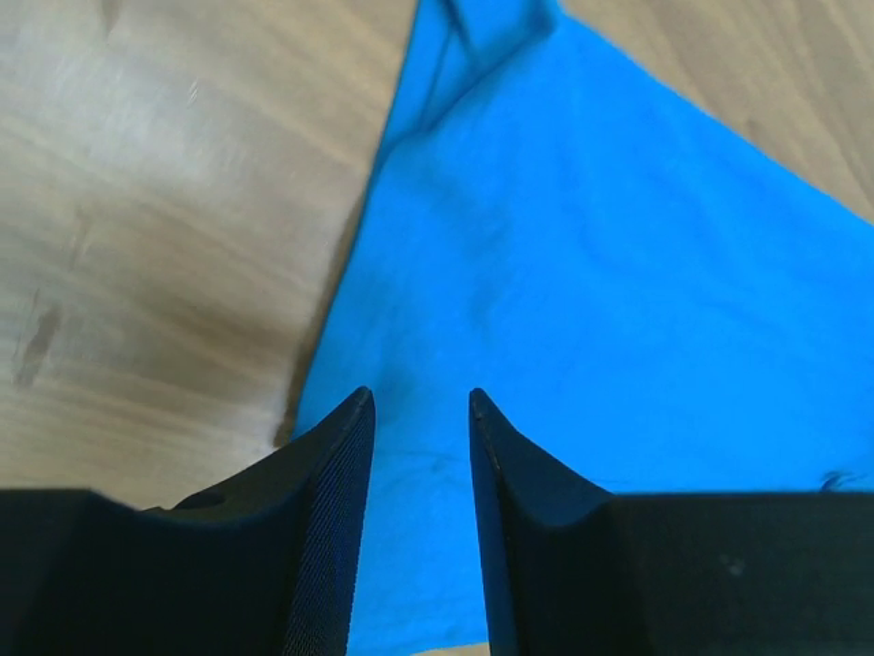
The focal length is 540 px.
The Euclidean distance from the gripper fingertips to the blue cloth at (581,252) is 115 mm.
